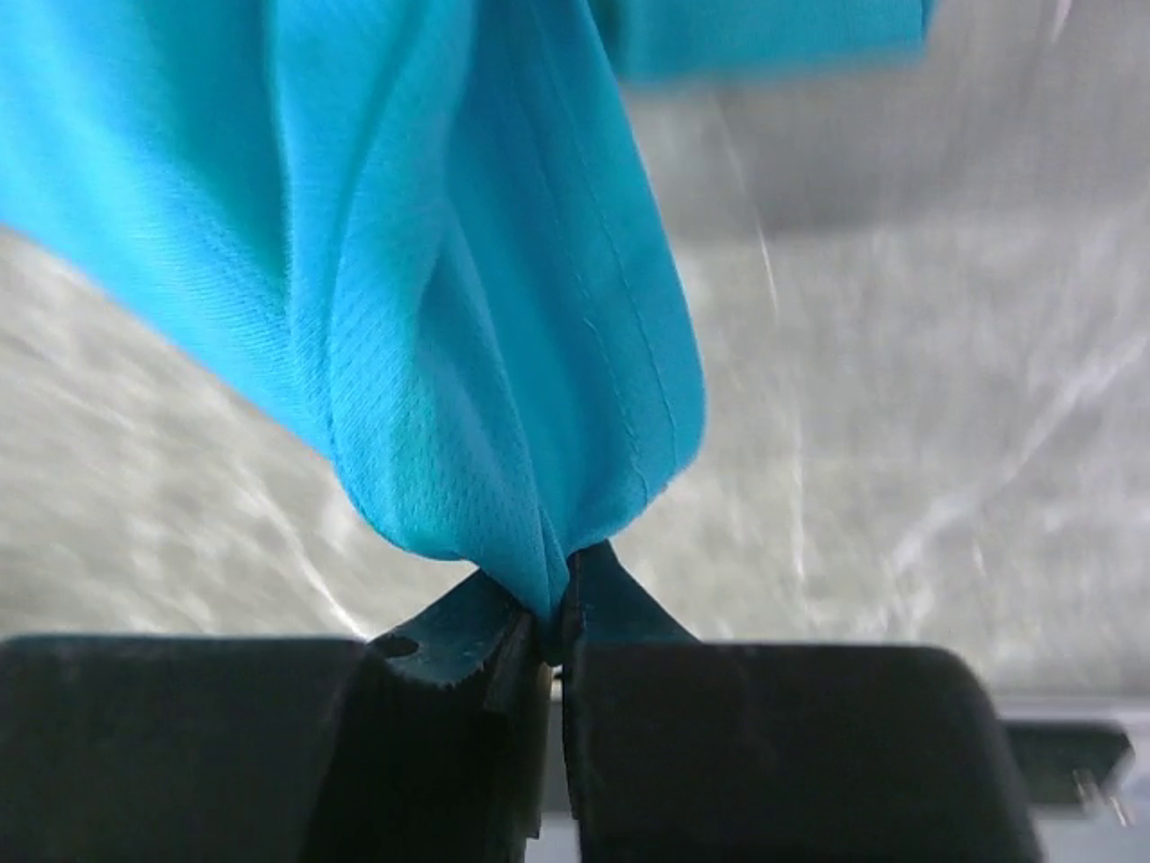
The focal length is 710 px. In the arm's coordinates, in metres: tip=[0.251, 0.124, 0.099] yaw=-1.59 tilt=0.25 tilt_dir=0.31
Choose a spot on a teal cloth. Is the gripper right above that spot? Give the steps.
Teal cloth: at (378, 205)
Where the gripper would land: (599, 315)
Gap right in the picture ≈ -0.023 m
Gap up in the picture ≈ 0.069 m
Picture right, in the arm's axes = (cos(yaw), sin(yaw)) = (cos(-1.59), sin(-1.59)) = (-0.019, -1.000)
Picture up, in the arm's axes = (-sin(yaw), cos(yaw)) = (1.000, -0.019)
Move = gap right * picture right + gap up * picture up = -0.023 * (-0.019, -1.000) + 0.069 * (1.000, -0.019) = (0.069, 0.022) m
Goal = tip + move = (0.251, 0.124) + (0.069, 0.022) = (0.320, 0.146) m
Length of the move = sqrt(0.069^2 + 0.022^2) = 0.072 m
Lined up (within 0.02 m)? 0.072 >= 0.02, so no
